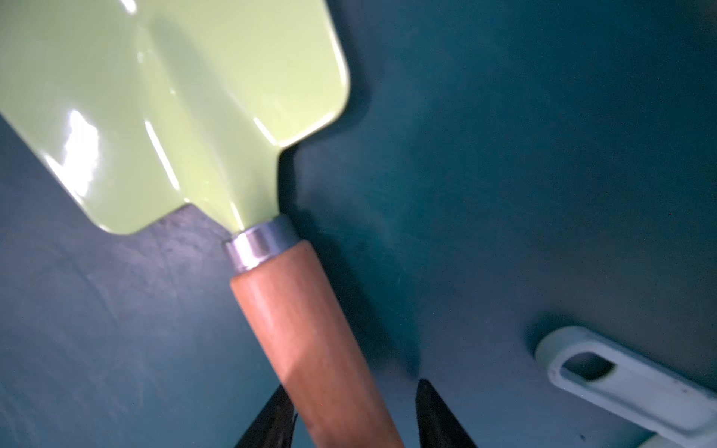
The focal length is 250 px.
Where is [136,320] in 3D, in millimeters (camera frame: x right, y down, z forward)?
(-80, 29, 92)

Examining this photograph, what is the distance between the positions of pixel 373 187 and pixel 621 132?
2.55 inches

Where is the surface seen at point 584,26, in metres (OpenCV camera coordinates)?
(0.052, -0.044, 0.056)

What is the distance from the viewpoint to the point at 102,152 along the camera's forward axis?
0.064m

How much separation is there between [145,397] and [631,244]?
189 mm

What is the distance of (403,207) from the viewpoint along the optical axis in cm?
7.3

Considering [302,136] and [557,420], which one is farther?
[557,420]

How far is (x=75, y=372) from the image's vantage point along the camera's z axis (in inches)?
4.09

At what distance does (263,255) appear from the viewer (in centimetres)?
6.2

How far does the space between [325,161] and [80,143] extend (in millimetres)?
61

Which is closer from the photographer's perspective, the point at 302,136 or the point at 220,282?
the point at 302,136

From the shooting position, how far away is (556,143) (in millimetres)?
66

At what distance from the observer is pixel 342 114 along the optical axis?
64mm

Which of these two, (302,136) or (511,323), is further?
(511,323)

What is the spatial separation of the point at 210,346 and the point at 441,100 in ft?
0.361

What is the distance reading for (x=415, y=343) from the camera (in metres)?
0.093

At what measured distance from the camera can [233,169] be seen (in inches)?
2.46
